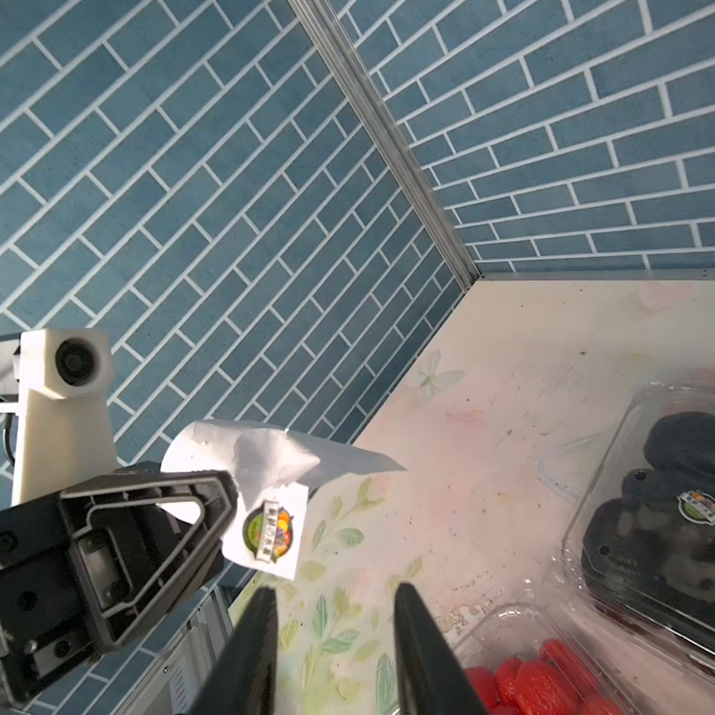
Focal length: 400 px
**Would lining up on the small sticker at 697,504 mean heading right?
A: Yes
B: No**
A

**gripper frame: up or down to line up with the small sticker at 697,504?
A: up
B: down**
B

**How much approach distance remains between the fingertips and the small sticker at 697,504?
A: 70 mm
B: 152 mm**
B

